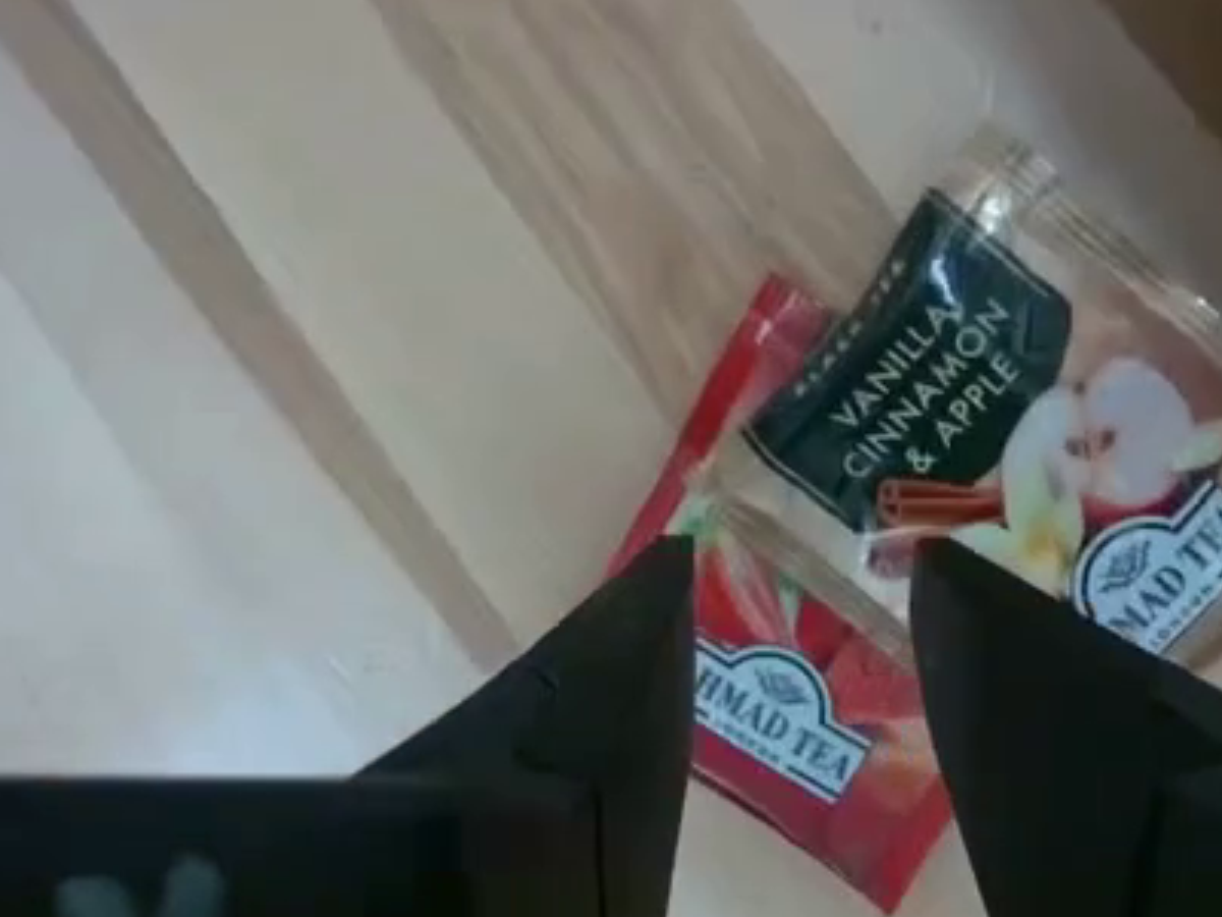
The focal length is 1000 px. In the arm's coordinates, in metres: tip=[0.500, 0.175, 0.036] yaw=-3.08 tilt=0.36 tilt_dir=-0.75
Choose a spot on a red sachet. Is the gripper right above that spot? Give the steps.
Red sachet: pixel (811, 741)
Spot straight below the gripper: (843, 502)
Offset right in the picture ~ -0.004 m
Offset up in the picture ~ -0.038 m
Picture right, in the arm's axes = (cos(yaw), sin(yaw)) = (cos(-3.08), sin(-3.08)) = (-0.998, -0.062)
Picture up, in the arm's axes = (-sin(yaw), cos(yaw)) = (0.062, -0.998)
Move = offset right * picture right + offset up * picture up = -0.004 * (-0.998, -0.062) + (-0.038) * (0.062, -0.998) = (0.002, 0.038) m
Goal = tip + move = (0.500, 0.175) + (0.002, 0.038) = (0.502, 0.213) m
Distance to move = sqrt(0.002**2 + 0.038**2) = 0.038 m
Lined up (within 0.02 m)? 0.038 >= 0.02, so no
